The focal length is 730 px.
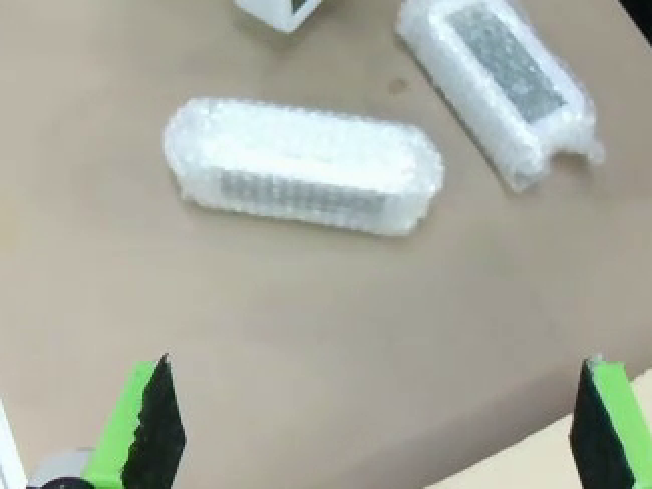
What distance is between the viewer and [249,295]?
0.497 meters

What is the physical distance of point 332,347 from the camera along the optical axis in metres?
0.487

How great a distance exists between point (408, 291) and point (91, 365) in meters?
0.223

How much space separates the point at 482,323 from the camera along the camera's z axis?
1.641ft

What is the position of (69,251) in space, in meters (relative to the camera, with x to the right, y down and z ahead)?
(-0.182, 0.007, 0.498)

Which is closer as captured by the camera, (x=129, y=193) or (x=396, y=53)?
(x=129, y=193)

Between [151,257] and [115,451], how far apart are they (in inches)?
15.38

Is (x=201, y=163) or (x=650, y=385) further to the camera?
(x=201, y=163)

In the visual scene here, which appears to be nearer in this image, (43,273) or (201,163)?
(201,163)

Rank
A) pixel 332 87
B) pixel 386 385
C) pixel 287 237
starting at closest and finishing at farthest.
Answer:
1. pixel 386 385
2. pixel 287 237
3. pixel 332 87

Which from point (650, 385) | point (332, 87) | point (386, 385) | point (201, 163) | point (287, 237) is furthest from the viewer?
point (332, 87)

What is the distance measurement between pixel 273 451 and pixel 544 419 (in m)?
0.184

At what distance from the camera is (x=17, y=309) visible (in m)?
0.480

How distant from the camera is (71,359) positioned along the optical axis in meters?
0.472

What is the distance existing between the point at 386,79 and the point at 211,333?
0.240 meters

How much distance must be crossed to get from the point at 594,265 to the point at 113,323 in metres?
0.349

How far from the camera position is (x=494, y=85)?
1.678ft

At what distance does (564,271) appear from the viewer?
51.8 cm

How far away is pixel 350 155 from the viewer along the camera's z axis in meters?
0.451

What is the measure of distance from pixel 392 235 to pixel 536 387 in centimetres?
14.7

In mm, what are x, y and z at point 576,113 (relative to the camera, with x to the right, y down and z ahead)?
(183, -94, 505)

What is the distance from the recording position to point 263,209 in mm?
493

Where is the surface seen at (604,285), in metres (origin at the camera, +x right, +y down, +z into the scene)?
(0.206, 0.033, 0.515)
